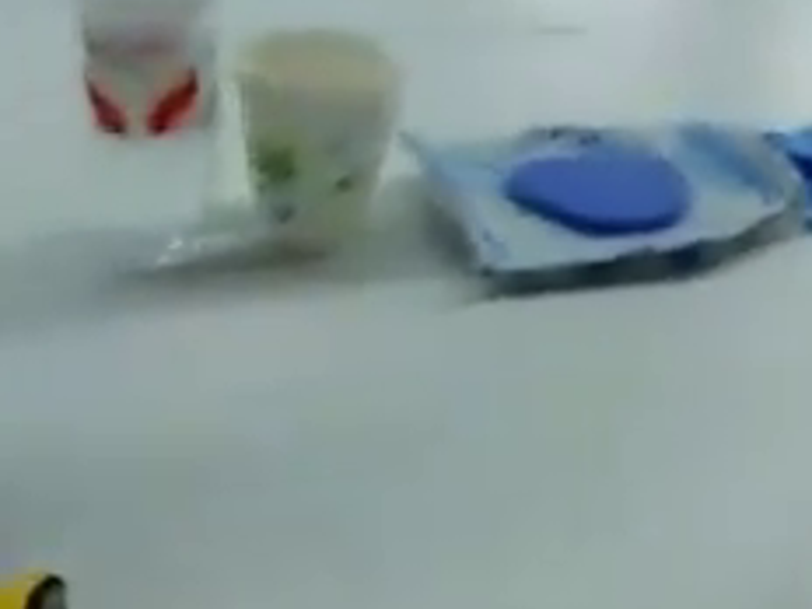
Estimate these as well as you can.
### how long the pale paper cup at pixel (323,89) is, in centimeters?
9.9

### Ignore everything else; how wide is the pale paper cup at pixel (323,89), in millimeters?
57

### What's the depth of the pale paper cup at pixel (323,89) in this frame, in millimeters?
275

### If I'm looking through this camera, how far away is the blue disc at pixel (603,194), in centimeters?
37.8

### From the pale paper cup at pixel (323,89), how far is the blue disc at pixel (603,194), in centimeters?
16.9

